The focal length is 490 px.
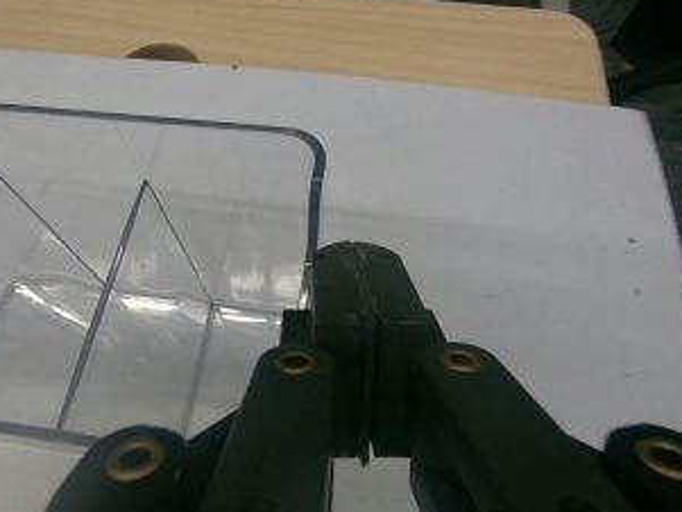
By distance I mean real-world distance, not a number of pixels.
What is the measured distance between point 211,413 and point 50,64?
8.00 inches

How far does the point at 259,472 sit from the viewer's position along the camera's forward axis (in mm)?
53

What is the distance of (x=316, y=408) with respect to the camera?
0.063 metres

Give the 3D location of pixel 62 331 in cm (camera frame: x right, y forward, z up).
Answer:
(-10.6, 18.0, -2.9)

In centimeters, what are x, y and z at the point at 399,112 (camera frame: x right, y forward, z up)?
(2.7, 23.3, 6.8)

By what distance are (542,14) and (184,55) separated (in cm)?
21.6

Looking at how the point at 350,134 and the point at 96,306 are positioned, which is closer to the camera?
the point at 96,306

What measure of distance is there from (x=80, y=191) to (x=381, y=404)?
0.185 metres

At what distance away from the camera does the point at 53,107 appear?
0.232 meters

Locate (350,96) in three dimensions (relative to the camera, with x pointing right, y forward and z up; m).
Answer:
(0.004, 0.237, 0.077)

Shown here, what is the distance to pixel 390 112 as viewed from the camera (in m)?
0.233

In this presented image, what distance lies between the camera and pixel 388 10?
0.992ft

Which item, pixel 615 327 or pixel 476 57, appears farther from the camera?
pixel 476 57

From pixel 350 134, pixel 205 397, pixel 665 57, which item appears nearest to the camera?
pixel 205 397

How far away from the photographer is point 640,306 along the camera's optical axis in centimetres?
19.3

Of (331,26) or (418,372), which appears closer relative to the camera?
(418,372)

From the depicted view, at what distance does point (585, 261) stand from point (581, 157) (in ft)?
0.172

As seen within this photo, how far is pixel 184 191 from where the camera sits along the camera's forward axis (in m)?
0.211

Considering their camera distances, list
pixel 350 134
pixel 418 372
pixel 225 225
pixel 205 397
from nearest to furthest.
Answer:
1. pixel 418 372
2. pixel 205 397
3. pixel 225 225
4. pixel 350 134

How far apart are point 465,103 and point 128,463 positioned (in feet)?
0.729

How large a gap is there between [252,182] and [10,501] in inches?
5.73

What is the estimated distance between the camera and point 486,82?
0.907 feet

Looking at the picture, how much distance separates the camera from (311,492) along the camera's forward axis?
50 mm
